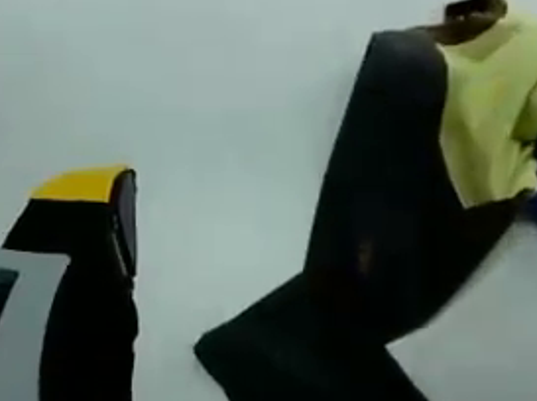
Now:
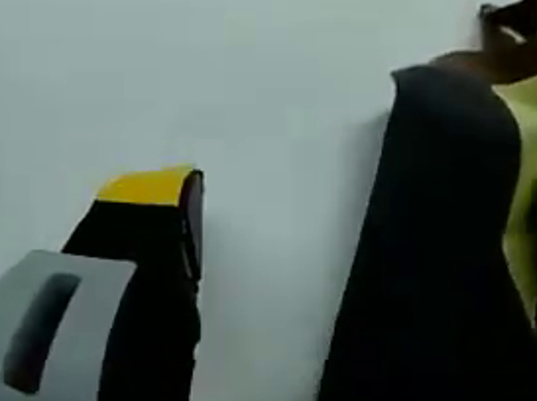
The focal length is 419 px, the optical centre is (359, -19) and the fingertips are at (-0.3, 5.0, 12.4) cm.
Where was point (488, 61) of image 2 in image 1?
[444, 32]
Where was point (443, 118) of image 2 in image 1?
[395, 63]
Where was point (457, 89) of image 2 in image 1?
[410, 43]
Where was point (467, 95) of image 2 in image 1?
[416, 46]
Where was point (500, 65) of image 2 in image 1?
[451, 35]
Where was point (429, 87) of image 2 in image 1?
[392, 43]
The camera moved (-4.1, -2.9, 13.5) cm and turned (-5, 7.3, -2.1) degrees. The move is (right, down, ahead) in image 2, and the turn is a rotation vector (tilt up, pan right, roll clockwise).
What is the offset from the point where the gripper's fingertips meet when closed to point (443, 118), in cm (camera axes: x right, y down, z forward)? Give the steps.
Same point in image 1: (395, 63)
Lens distortion: small
Corrected for the turn = (395, 63) rotated by (5, -7.3, 2.1) degrees = (339, 26)
Shift in x = 339 - 443 = -104 px
Pixels from centre = 339 - 359 = -20 px
Depth = (focal length · move right - pixels from centre · move ahead) / shift = (419 · (-4.1) - (-20) · 13.5) / (-104) = (-1717.9 - (-270)) / (-104) = -1447.9 / (-104) = 13.9 cm
Right of the camera ≈ 2.9 cm
Down from the camera ≈ 4.8 cm
From the fingertips = (right, down, depth) - fingertips = (2.9, 4.8, 13.9) - (-0.3, 5.0, 12.4) = (3.2, -0.2, 1.5) cm
Between the fingers? maybe
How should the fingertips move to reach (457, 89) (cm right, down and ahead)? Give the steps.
Same point in image 1: (410, 43)
Lens distortion: small
Corrected for the turn = (410, 43) rotated by (5, -7.3, 2.1) degrees = (355, 6)
Shift in x = 355 - 457 = -102 px
Pixels from centre = 355 - 359 = -4 px
Depth = (focal length · move right - pixels from centre · move ahead) / shift = (419 · (-4.1) - (-4) · 13.5) / (-102) = (-1717.9 - (-54)) / (-102) = -1663.9 / (-102) = 16.3 cm
Right of the camera ≈ 4.0 cm
Down from the camera ≈ 4.4 cm
From the fingertips = (right, down, depth) - fingertips = (4.0, 4.4, 16.3) - (-0.3, 5.0, 12.4) = (4.3, -0.6, 3.9) cm
Between the fingers? no
